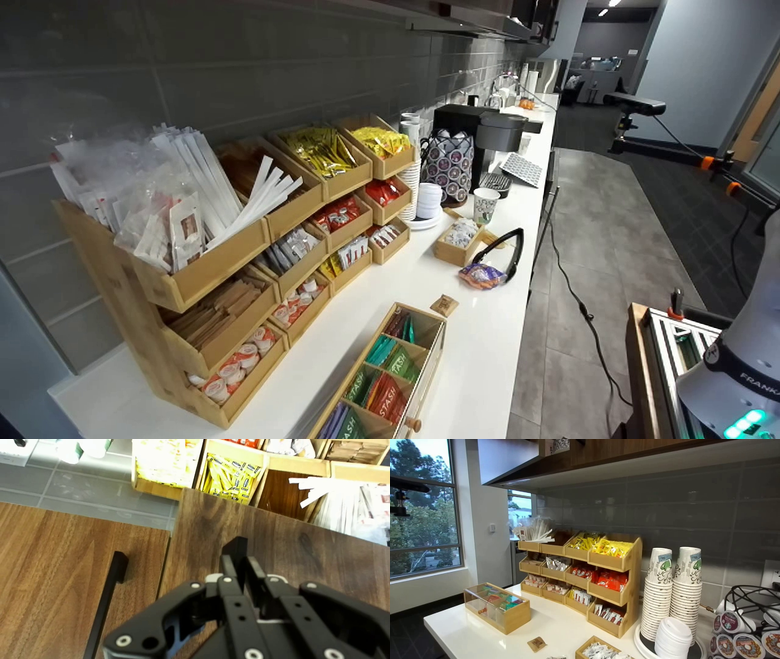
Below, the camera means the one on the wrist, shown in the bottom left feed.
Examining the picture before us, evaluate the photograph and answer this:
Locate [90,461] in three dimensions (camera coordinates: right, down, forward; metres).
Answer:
(-0.373, -0.310, 0.788)

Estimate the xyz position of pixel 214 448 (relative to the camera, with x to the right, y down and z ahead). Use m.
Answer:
(0.045, -0.255, 0.567)

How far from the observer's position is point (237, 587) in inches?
4.72

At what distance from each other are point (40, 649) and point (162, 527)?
480 mm

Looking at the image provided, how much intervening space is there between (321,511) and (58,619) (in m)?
0.629

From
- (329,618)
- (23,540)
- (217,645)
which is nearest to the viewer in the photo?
(217,645)

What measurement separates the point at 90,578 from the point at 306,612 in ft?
0.857

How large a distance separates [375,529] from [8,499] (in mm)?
1080

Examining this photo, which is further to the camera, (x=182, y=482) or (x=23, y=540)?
(x=182, y=482)

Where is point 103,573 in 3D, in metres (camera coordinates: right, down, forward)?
(-0.118, 0.031, 0.284)

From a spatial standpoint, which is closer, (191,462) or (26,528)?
(26,528)

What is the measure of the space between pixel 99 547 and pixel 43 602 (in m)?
0.092

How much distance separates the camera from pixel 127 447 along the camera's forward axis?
2.653ft

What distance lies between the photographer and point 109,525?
307mm

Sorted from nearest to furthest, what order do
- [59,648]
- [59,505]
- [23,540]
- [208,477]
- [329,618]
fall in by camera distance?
[329,618], [59,648], [23,540], [208,477], [59,505]

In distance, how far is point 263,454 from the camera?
1.918 feet

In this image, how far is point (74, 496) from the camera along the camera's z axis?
0.738 m

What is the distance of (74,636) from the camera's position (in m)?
0.259

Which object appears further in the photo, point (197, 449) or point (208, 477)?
point (208, 477)

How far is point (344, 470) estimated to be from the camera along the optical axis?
578mm

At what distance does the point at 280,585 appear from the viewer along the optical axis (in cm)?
12.2

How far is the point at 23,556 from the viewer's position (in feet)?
0.958
